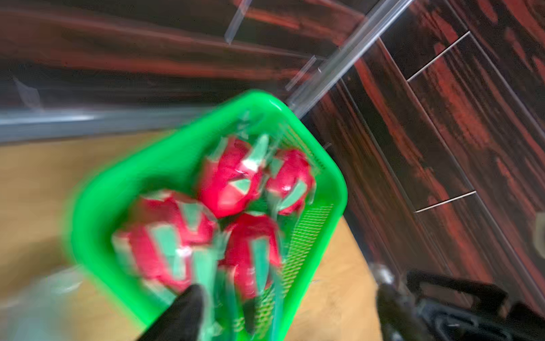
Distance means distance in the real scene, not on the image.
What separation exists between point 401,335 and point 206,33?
35.9 cm

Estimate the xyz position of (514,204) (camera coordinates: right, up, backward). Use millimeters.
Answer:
(403, -53, -354)

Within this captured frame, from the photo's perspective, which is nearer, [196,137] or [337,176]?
[196,137]

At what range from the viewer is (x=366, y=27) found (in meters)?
0.447

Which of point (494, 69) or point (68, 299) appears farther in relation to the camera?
point (494, 69)

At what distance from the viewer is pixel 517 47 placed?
32.0cm

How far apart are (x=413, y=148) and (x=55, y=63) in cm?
56.8

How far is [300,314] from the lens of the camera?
0.401 meters

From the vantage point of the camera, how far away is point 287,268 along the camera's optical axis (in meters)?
0.361

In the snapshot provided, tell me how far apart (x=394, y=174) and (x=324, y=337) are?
0.333m

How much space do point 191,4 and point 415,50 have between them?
1.305 feet

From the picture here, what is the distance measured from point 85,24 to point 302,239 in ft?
1.273

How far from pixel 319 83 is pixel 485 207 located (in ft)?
1.331

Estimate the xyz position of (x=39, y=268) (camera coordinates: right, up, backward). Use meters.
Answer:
(-0.249, -0.098, -0.259)

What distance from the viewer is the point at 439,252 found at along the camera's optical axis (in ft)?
1.474

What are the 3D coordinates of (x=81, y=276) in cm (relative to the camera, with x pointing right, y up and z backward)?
(-21.8, -11.3, -27.4)

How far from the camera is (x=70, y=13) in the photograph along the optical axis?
22.9 cm

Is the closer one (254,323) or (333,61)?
(254,323)

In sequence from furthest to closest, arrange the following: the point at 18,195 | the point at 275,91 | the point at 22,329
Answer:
1. the point at 275,91
2. the point at 18,195
3. the point at 22,329

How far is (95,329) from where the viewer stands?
263 mm

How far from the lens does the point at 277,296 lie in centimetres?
29.6

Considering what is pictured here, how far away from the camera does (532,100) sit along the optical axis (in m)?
0.318

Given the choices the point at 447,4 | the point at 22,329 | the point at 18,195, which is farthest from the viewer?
the point at 447,4
